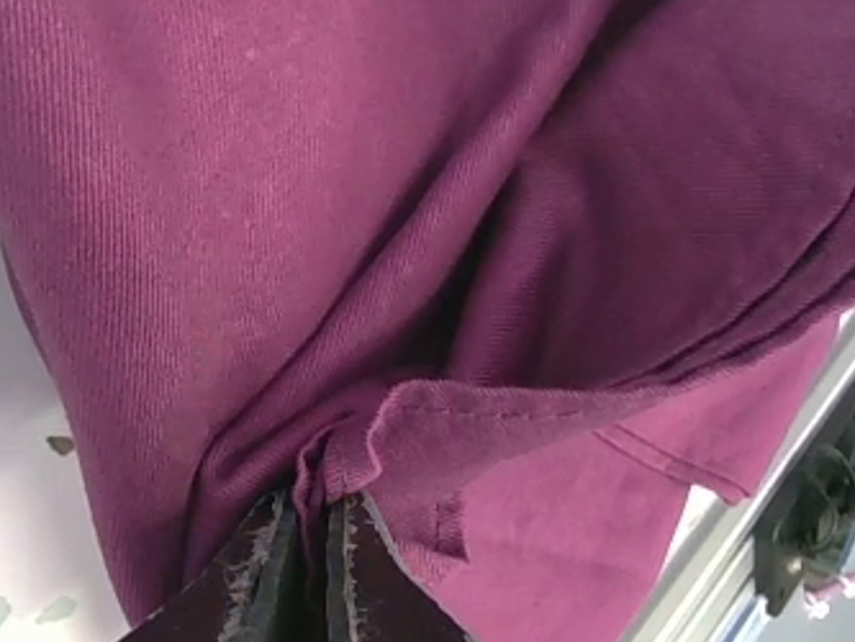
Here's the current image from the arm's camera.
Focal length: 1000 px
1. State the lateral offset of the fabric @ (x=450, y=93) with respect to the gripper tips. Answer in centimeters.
1.9 cm right.
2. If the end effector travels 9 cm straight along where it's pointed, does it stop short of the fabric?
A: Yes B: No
B
